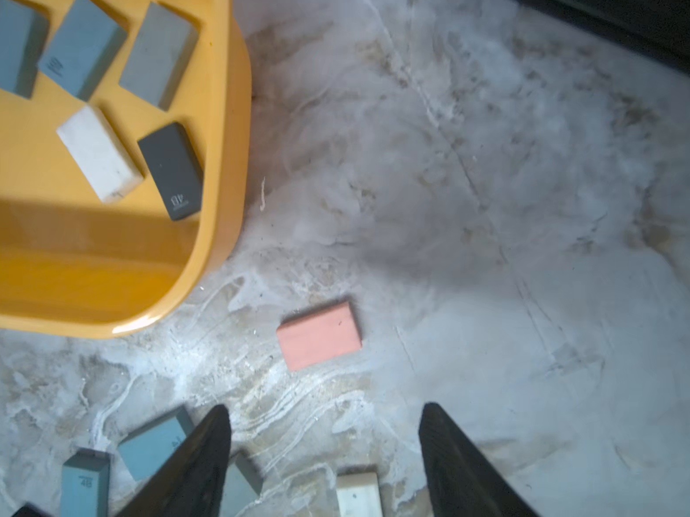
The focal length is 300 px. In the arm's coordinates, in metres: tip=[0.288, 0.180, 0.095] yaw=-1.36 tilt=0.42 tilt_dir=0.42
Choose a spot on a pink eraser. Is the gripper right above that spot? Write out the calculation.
Pink eraser: pixel (318, 335)
Spot straight below the gripper: (340, 342)
Error right in the image ≈ -0.013 m
Error up in the image ≈ 0.004 m
Image right, in the arm's axes = (cos(yaw), sin(yaw)) = (cos(-1.36), sin(-1.36)) = (0.209, -0.978)
Image up, in the arm's axes = (-sin(yaw), cos(yaw)) = (0.978, 0.209)
Move = error right × image right + error up × image up = -0.013 × (0.209, -0.978) + 0.004 × (0.978, 0.209) = (0.001, 0.014) m
Target = tip + move = (0.288, 0.180) + (0.001, 0.014) = (0.289, 0.194) m
Distance to move = √(0.001² + 0.014²) = 0.014 m
Lined up (within 0.02 m)? 0.014 < 0.02, so yes
